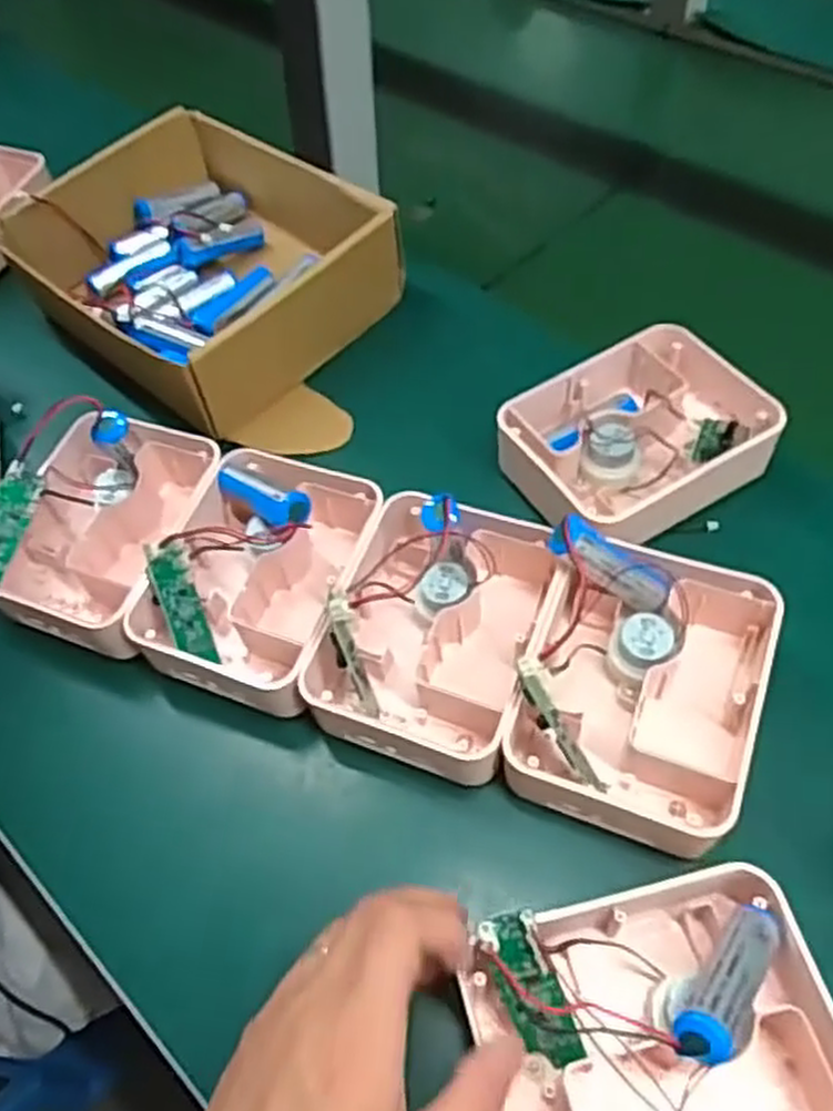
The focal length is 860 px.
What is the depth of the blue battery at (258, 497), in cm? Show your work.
Endpoints: (216, 481), (309, 519)
Real size: about 5.4 cm
Size in the image = sqrt((309 - 216)^2 + (519 - 481)^2) = 100 px
Distance from the camera = focal length * real size / size in the image = 860 * 5.4 / 100 = 46.4 cm
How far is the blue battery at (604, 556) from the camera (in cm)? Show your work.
Endpoints: (553, 529), (668, 602)
Real size: about 6.4 cm
Size in the image = sqrt((668 - 553)^2 + (602 - 529)^2) = 136 px
Distance from the camera = focal length * real size / size in the image = 860 * 6.4 / 136 = 40.5 cm
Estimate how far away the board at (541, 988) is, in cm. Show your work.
Endpoints: (495, 915), (566, 1067)
Real size: about 6.4 cm
Size in the image = sqrt((566 - 495)^2 + (1067 - 915)^2) = 168 px
Distance from the camera = focal length * real size / size in the image = 860 * 6.4 / 168 = 32.8 cm
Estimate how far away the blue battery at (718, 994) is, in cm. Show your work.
Endpoints: (768, 908), (693, 1060)
Real size: about 6.0 cm
Size in the image = sqrt((768 - 693)^2 + (1060 - 908)^2) = 169 px
Distance from the camera = focal length * real size / size in the image = 860 * 6.0 / 169 = 30.5 cm
